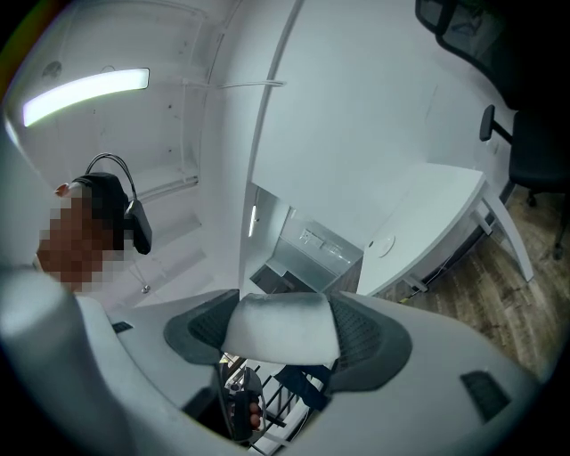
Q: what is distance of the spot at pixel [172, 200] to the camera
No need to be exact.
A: About 2.1 m.
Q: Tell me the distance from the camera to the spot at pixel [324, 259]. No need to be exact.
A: 4.3 m from the camera.
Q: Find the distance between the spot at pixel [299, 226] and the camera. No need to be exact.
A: About 4.2 m.
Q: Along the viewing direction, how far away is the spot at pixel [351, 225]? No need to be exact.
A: It's about 1.1 m away.
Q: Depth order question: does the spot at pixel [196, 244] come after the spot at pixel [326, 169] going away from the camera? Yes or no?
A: yes
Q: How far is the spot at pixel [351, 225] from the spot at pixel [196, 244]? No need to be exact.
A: It comes to 4.1 m.
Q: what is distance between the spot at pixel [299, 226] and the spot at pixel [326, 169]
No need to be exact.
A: Roughly 3.2 m in a straight line.
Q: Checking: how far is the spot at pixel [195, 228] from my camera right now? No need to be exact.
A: Looks like 2.9 m.
